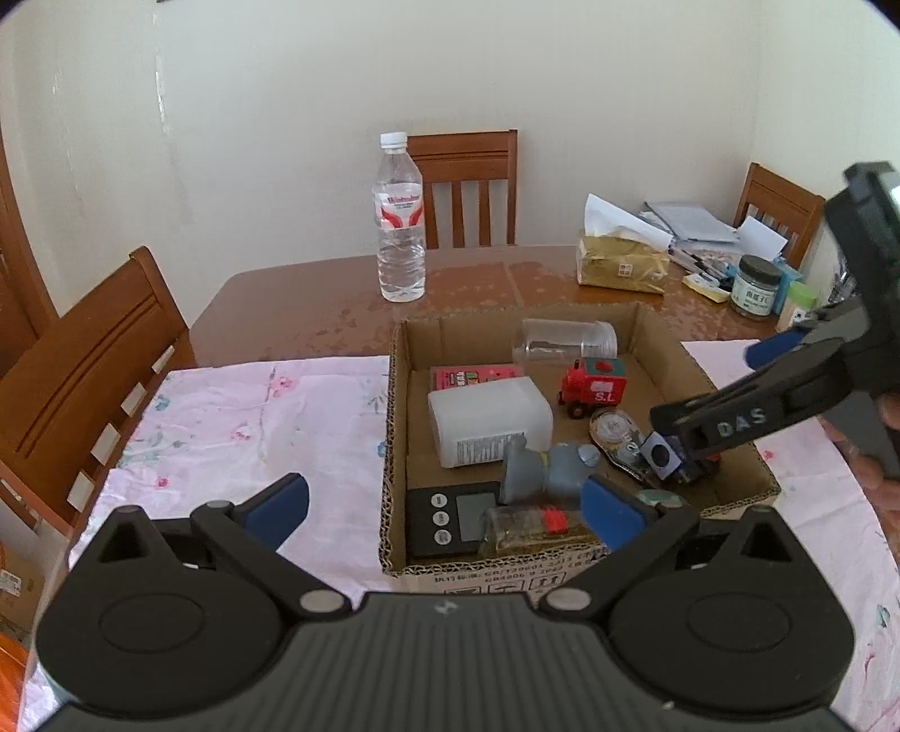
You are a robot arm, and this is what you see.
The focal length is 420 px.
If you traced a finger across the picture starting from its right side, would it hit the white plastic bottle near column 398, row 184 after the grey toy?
Yes.

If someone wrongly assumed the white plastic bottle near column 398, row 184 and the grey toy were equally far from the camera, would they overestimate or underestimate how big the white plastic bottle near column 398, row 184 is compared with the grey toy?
Underestimate.

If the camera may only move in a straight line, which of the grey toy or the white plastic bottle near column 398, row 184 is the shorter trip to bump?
The grey toy.

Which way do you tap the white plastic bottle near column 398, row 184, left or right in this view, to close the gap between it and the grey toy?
Right.

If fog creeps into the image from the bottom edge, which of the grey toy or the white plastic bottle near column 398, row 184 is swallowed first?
The grey toy.

